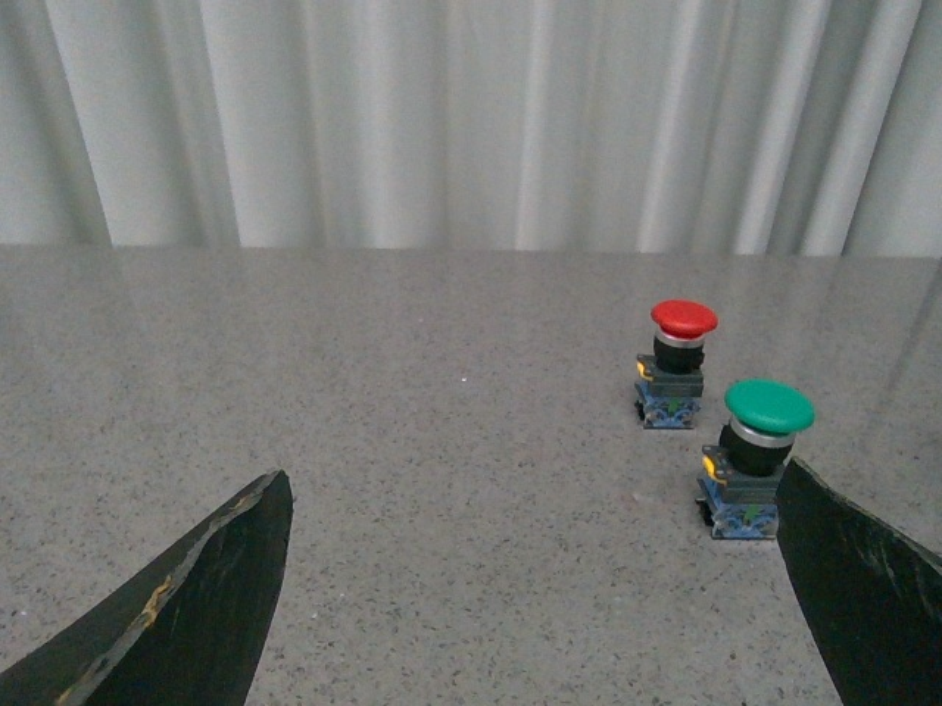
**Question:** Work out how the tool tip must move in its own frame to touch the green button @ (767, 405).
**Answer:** Right 127 mm; down 81 mm; forward 143 mm

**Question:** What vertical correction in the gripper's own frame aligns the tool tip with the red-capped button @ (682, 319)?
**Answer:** Down 80 mm

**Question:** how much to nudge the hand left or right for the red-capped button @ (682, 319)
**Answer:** Right 114 mm

